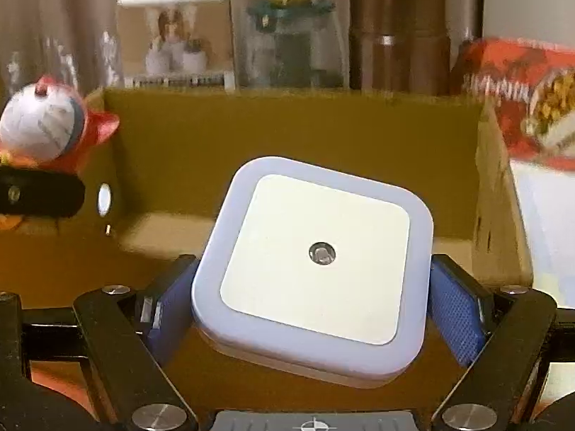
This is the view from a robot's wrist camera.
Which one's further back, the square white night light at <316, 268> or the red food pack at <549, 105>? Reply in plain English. Of the pair the square white night light at <316, 268> and the red food pack at <549, 105>, the one farther out is the red food pack.
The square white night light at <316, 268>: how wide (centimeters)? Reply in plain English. In reality, the square white night light at <316, 268> is 5.7 cm wide.
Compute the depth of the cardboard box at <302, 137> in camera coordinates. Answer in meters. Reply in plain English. Seen from the camera, the cardboard box at <302, 137> lies at a depth of 0.425 m.
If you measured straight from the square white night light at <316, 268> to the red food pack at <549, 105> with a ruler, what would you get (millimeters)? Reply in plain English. The estimated distance from the red food pack at <549, 105> to the square white night light at <316, 268> is 479 mm.
